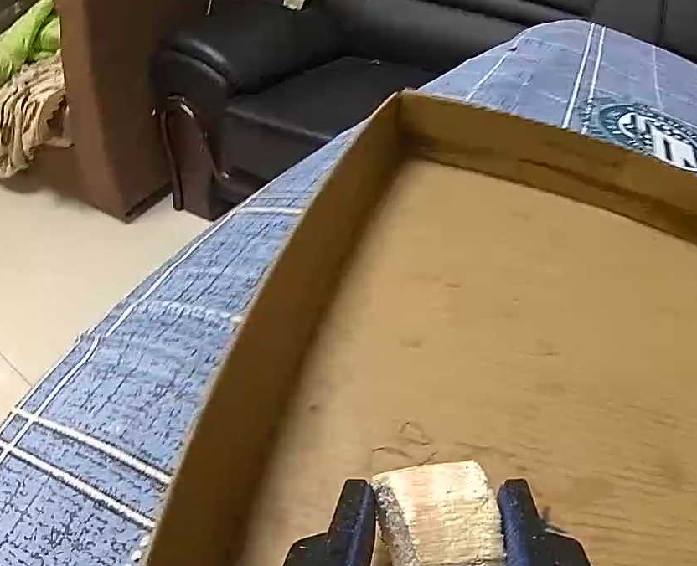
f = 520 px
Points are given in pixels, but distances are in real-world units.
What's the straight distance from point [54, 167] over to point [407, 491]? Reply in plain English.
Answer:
Best guess: 184.7 cm.
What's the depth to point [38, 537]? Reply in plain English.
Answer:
13.1 cm.
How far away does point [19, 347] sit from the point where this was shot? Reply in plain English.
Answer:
The camera is 119.3 cm from point [19, 347].
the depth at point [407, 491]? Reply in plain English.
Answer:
Somewhere near 10.5 cm.
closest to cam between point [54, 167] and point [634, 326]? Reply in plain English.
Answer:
Point [634, 326] is in front.
